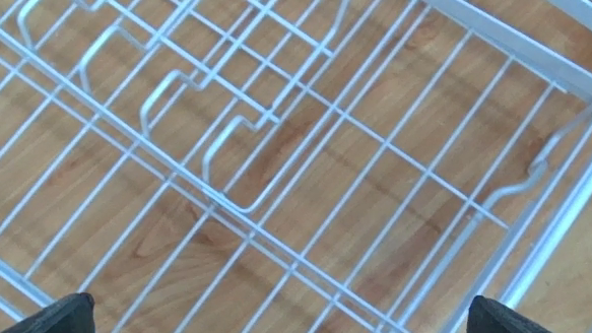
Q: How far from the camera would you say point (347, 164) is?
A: 398 millimeters
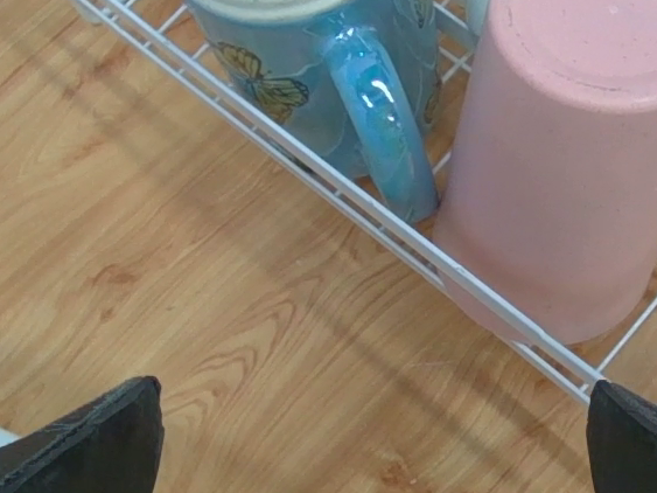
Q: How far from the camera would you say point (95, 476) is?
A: 115 millimeters
